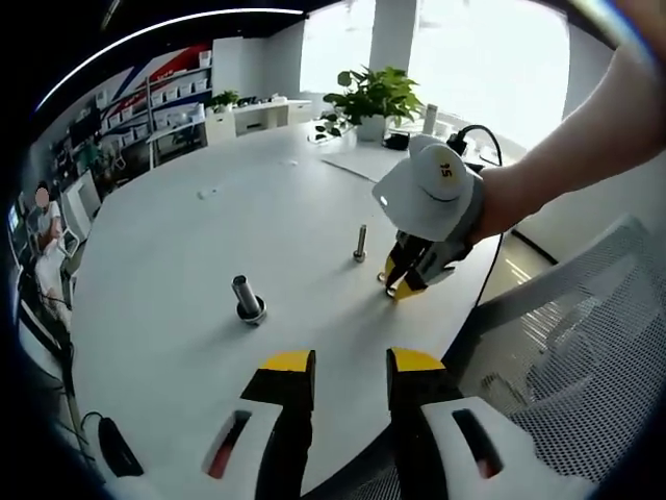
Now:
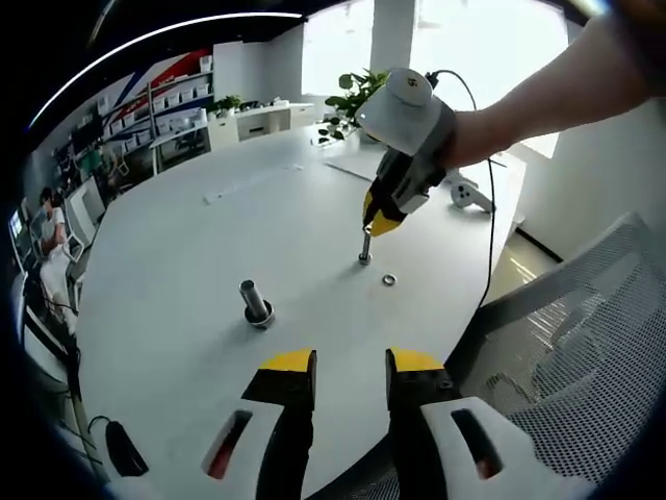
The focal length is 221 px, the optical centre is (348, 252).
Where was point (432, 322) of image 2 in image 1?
[427, 321]
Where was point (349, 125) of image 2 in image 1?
[346, 122]
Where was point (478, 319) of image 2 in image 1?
[472, 319]
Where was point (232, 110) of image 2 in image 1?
[230, 106]
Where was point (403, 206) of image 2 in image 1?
moved
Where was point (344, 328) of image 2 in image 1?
[338, 326]
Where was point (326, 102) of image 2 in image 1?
[324, 99]
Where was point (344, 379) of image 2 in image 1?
[338, 378]
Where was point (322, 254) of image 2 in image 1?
[316, 251]
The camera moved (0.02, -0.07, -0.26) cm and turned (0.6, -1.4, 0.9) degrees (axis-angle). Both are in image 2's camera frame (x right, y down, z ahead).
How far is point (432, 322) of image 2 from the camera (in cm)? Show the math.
In image 1: (427, 321)
Lens distortion: too large to triangulate
Depth ≈ 26.6 cm
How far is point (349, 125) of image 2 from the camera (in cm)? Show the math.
In image 1: (346, 122)
Lens distortion: too large to triangulate
Depth ≈ 78.4 cm
